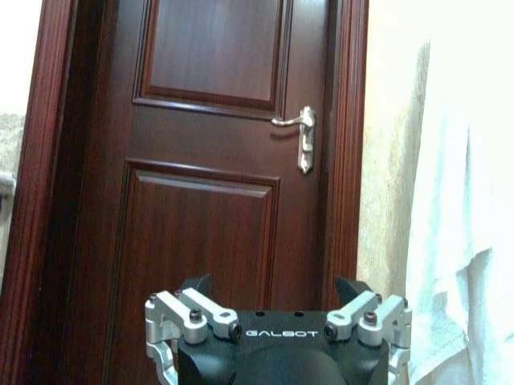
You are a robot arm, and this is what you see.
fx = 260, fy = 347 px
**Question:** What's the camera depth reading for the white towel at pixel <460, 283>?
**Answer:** 24.6 in

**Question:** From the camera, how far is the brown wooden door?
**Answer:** 29.0 in

